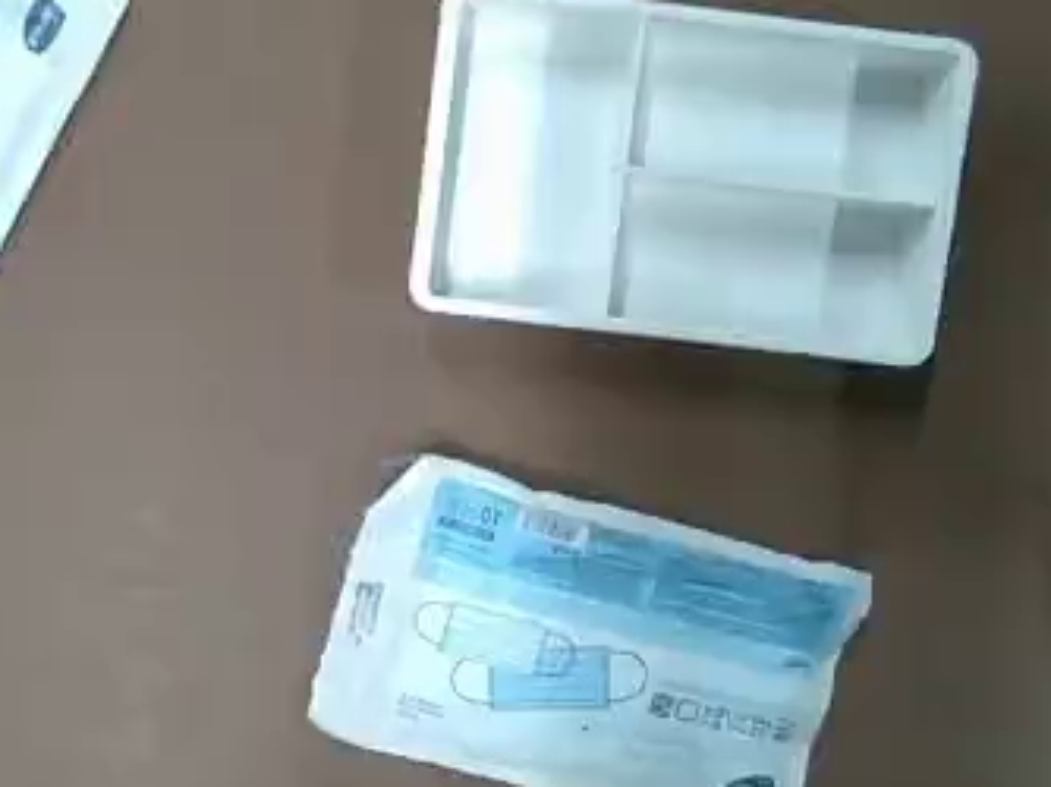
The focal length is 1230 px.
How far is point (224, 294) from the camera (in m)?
0.575
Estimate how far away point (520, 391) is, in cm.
57.9
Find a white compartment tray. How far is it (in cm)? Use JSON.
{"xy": [643, 168], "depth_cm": 55.9}
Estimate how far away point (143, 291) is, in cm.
57.5
